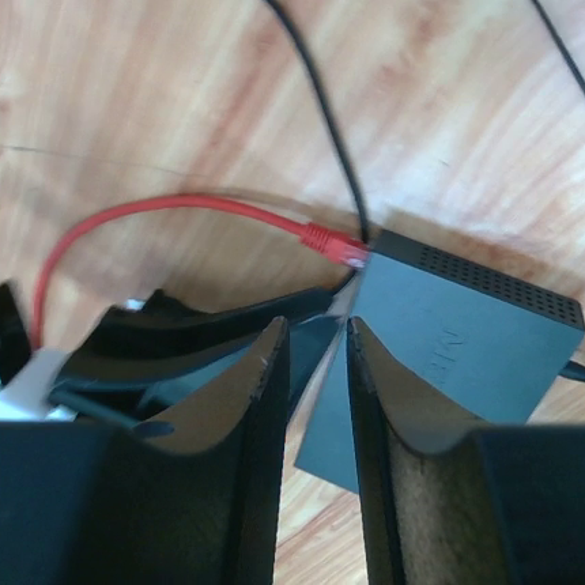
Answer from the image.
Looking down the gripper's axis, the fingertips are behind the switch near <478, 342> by 0.045 meters.
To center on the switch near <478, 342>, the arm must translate right.
